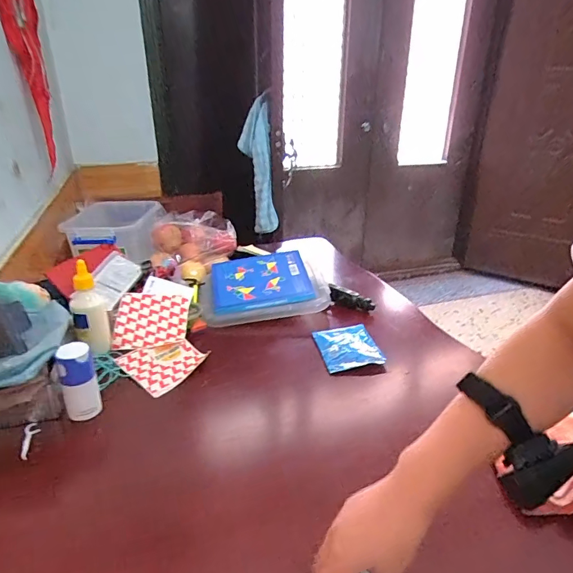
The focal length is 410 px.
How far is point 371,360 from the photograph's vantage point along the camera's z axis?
2.498ft

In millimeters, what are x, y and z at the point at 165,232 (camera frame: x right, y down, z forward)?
(-302, -135, 1028)

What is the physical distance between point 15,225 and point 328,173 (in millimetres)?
1645

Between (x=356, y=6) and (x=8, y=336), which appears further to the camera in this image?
(x=356, y=6)

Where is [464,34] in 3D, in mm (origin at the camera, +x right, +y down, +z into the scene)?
(1009, -1427, 2343)

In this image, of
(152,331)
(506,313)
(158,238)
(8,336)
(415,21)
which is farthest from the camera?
(506,313)

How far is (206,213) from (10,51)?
0.639 m

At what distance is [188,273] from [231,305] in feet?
0.562

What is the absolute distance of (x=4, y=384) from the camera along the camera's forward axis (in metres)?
0.534

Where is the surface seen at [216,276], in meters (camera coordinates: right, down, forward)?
(-0.166, -0.024, 0.989)

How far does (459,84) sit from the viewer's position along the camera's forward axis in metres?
2.493

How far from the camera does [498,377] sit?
1.218 feet

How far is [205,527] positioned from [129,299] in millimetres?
449

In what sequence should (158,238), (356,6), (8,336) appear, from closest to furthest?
1. (8,336)
2. (158,238)
3. (356,6)

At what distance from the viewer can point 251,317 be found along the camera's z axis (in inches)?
35.67

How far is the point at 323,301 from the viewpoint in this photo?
3.084ft

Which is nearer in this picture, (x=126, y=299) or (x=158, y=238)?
(x=126, y=299)

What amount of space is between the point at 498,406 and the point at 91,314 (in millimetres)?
693

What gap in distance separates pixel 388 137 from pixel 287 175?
1.198 metres

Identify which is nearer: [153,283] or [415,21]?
[153,283]

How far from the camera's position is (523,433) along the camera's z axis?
355 mm

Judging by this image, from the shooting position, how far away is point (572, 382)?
361 millimetres

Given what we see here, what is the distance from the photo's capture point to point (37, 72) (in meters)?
1.151
